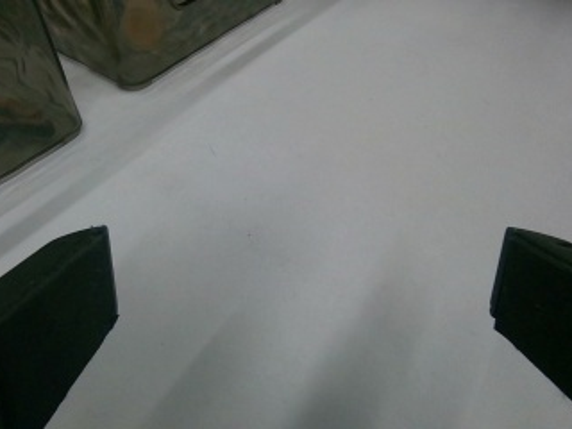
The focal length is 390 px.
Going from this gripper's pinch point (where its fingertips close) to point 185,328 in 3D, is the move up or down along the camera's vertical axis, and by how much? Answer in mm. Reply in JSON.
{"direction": "down", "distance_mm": 31}

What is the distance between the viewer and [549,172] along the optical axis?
0.645 feet

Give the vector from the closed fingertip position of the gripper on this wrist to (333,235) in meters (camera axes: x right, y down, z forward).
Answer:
(0.015, 0.001, 0.047)

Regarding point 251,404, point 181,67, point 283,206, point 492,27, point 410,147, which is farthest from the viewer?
point 492,27

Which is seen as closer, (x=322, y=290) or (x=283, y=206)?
(x=322, y=290)

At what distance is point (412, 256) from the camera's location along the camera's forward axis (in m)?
0.158

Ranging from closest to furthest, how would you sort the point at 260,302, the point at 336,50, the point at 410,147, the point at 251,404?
the point at 251,404
the point at 260,302
the point at 410,147
the point at 336,50

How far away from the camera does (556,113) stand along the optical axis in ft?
0.745

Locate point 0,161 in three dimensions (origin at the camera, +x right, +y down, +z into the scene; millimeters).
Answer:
(-117, -22, 153)

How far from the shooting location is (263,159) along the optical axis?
182mm

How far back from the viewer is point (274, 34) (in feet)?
0.817

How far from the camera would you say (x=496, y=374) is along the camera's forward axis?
0.437 ft

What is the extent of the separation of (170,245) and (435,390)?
0.106 m

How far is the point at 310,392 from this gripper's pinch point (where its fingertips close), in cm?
5.0

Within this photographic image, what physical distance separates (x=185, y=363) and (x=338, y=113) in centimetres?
14.5

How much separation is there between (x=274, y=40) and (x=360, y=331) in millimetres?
189

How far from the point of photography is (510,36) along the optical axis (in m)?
0.278

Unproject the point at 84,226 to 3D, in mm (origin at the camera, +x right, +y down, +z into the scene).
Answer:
(-80, 5, 150)

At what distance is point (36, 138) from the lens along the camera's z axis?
16.2cm

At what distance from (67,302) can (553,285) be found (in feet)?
0.292

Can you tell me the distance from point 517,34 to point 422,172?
0.563 feet

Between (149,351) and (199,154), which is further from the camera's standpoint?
(199,154)

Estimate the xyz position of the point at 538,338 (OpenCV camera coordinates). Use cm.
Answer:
(4.9, 2.4, 7.7)

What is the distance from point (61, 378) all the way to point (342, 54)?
0.231 m

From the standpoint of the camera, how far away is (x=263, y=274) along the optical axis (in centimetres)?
14.6

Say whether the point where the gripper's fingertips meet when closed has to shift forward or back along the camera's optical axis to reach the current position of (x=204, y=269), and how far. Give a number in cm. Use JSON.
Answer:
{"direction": "forward", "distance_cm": 3.1}

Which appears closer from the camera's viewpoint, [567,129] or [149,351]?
[149,351]
